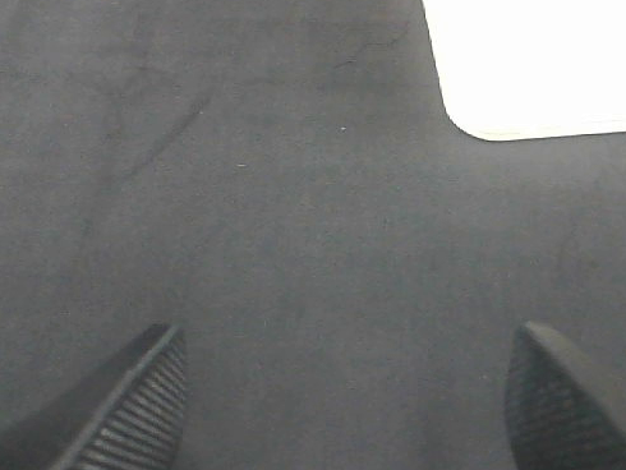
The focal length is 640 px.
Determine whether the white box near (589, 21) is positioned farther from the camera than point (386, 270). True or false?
True.
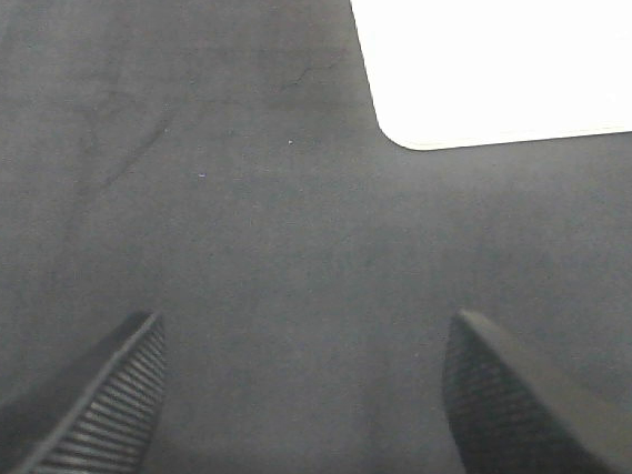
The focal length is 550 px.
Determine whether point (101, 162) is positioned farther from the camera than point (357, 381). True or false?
True.
